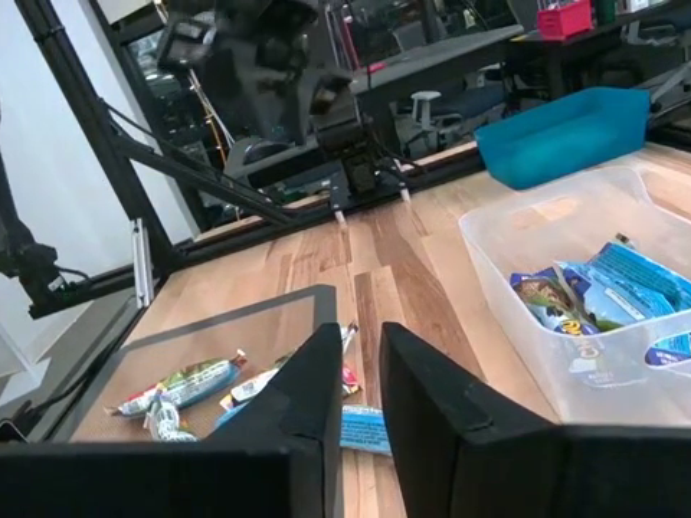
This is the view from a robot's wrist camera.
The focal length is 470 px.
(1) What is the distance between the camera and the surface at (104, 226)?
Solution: Around 3.59 m.
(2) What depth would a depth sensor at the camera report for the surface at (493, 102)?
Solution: Around 3.42 m.
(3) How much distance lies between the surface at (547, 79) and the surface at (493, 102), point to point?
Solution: Around 0.77 m.
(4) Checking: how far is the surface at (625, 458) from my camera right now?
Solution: Around 0.04 m.
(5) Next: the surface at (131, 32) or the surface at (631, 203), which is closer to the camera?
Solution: The surface at (631, 203).
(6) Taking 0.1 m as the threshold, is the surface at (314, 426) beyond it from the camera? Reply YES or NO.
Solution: NO.
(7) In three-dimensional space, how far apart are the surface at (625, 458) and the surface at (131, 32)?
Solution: Around 4.07 m.
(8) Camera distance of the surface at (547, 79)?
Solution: Around 2.67 m.
